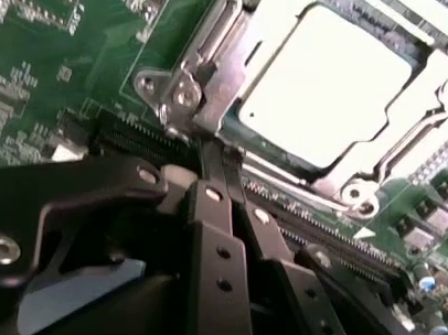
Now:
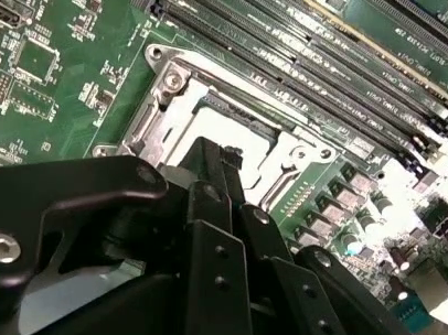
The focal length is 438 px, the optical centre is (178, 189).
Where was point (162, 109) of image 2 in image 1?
[248, 10]
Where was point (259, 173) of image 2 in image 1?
[387, 117]
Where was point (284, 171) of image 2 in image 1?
[425, 114]
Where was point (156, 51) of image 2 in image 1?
out of view
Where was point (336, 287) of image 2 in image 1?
on the gripper
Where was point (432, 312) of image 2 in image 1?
out of view
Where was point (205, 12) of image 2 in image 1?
out of view
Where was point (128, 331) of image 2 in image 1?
on the gripper
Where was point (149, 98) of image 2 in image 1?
out of view
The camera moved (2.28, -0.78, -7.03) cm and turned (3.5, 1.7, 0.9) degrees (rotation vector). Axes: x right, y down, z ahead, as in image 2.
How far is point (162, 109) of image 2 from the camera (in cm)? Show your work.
In image 1: (248, 10)
Lens distortion: small
Corrected for the turn = (248, 10) rotated by (-3.5, -1.7, -0.9) degrees = (231, 40)
Parallax in x = 231 − 162 = 69 px
Pixels from centre = 231 − 178 = 53 px
Depth = (focal length × move right − pixels from centre × move ahead) / parallax = (438 × 2.28 − 53 × (-7.03)) / 69 = (998.64 − (-372.59)) / 69 = 1371.23 / 69 = 19.9 cm
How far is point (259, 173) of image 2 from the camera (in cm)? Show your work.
In image 1: (387, 117)
Lens distortion: small
Corrected for the turn = (387, 117) rotated by (-3.5, -1.7, -0.9) degrees = (369, 142)
Parallax in x = 369 − 259 = 110 px
Pixels from centre = 369 − 178 = 191 px
Depth = (focal length × move right − pixels from centre × move ahead) / parallax = (438 × 2.28 − 191 × (-7.03)) / 110 = (998.64 − (-1342.73)) / 110 = 2341.37 / 110 = 21.3 cm
